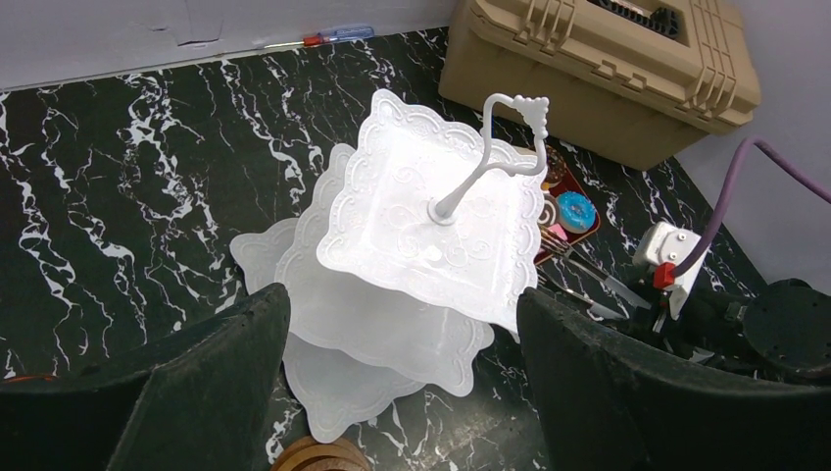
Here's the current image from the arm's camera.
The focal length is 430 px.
- Does the blue donut at (578,213) have a width below 2 inches?
- No.
- Direction in the image for moving the tan toolbox at (648,90) to the blue donut at (578,213)? Answer up or down.
- Down.
- Holding the camera still, in which sideways direction must the tan toolbox at (648,90) be moved to be centred in the image?
- Left.
